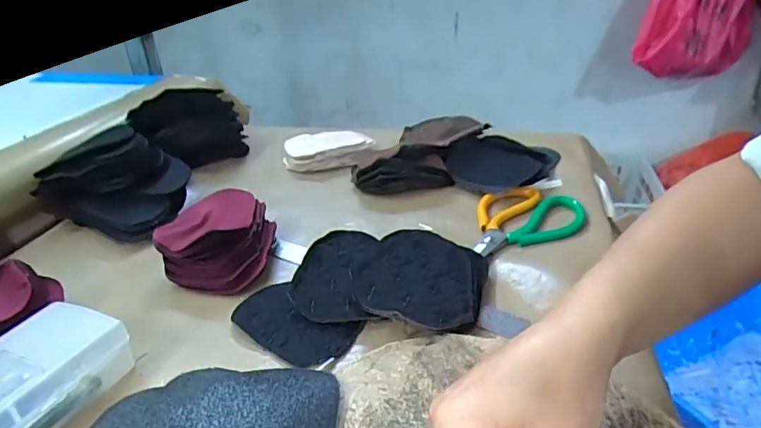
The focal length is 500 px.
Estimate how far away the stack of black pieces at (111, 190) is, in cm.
55.1
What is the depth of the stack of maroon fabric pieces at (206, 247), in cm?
48.3
